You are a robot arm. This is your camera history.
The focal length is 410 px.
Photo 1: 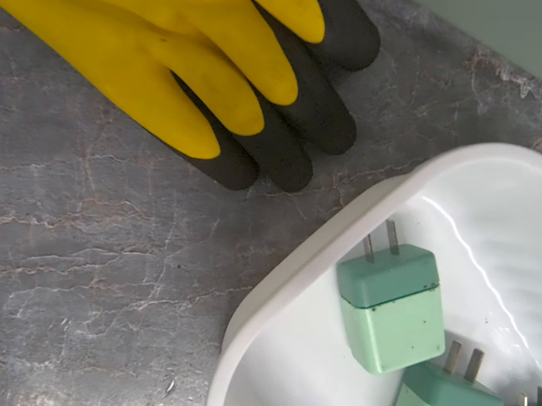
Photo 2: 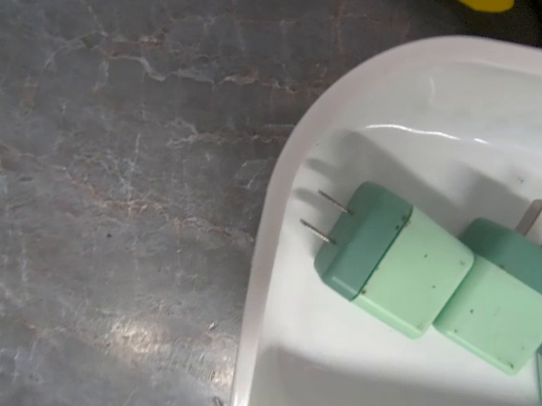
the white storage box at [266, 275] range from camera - 4.3 inches
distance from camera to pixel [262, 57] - 6.7 inches
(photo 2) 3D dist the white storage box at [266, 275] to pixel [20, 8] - 5.6 inches
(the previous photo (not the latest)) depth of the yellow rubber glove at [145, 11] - 6.5 inches
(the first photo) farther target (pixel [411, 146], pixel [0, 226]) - pixel [411, 146]
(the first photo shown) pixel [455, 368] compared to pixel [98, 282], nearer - pixel [98, 282]
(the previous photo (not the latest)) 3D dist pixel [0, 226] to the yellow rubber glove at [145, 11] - 4.1 inches
